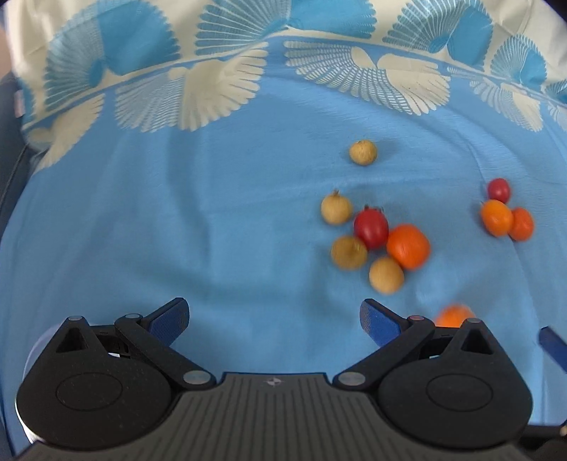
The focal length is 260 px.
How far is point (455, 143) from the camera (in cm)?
25.1
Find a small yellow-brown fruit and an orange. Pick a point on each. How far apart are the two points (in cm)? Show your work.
Small yellow-brown fruit: pixel (349, 253), depth ~ 19.2 cm
Orange: pixel (408, 245), depth ~ 18.1 cm
Gap in the image plane ~ 4.5 cm
Depth gap = 19.2 - 18.1 = 1.1 cm
Straight-line distance = sqrt(gap in the image plane**2 + depth gap**2) = sqrt(4.5**2 + 1.1**2) = 4.6 cm
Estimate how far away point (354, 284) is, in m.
0.20
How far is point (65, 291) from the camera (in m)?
0.20
